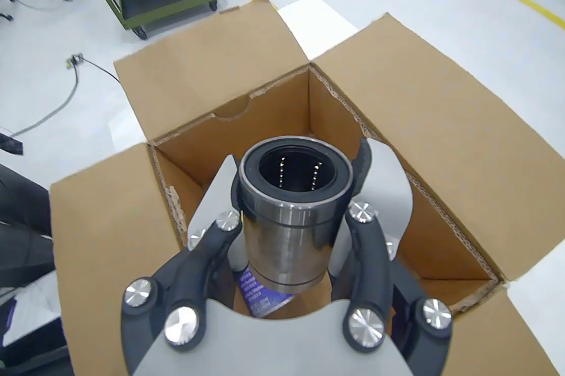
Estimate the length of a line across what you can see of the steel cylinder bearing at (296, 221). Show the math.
True size ≈ 8.0 cm
Endpoints: (296, 135), (296, 293)
Size in pixels = 293 - 135 = 158 px
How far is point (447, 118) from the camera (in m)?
0.243
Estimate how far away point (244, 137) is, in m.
0.364
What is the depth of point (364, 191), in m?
0.090
